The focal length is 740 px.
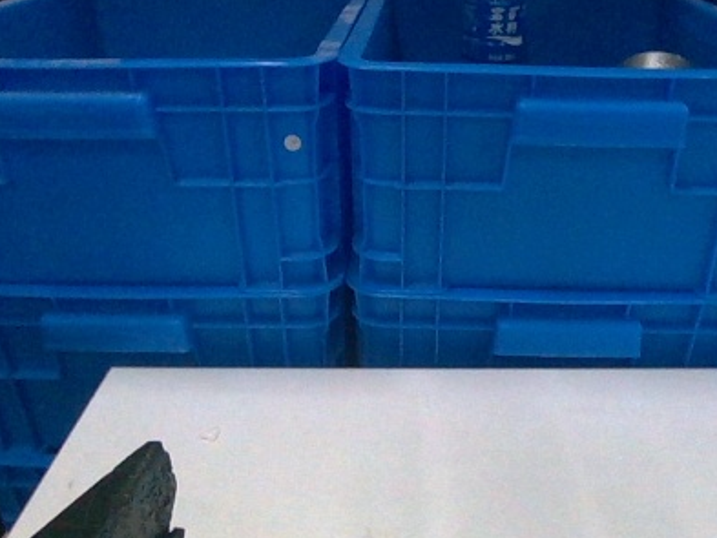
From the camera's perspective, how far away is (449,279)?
0.521 m

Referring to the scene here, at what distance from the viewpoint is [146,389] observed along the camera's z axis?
0.521m

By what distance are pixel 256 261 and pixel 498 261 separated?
167 mm

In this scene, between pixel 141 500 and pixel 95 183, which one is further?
pixel 95 183

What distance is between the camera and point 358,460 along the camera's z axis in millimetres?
451

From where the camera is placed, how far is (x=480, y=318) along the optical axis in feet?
1.736

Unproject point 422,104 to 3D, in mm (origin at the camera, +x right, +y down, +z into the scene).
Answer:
(40, -101, 459)

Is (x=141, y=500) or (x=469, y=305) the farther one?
(x=469, y=305)

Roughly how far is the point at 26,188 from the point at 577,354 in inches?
15.28

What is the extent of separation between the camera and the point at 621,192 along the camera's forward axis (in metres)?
0.477

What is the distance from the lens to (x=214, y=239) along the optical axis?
0.510m

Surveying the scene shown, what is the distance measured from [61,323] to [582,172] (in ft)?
1.222

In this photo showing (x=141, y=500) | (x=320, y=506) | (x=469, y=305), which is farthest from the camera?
(x=469, y=305)

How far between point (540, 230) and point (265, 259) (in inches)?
7.42

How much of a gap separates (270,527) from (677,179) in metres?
0.331

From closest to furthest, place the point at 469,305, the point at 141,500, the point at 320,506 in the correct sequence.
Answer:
1. the point at 141,500
2. the point at 320,506
3. the point at 469,305

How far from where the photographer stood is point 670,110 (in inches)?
17.03

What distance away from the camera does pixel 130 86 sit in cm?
46.1

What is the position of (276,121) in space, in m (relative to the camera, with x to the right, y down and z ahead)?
(-0.050, -0.091, 0.467)

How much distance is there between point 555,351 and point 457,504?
0.155 metres

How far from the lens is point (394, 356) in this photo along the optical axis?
0.556m

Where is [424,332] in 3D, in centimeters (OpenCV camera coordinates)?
(4.9, 4.7, 54.1)

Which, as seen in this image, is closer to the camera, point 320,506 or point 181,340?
point 320,506
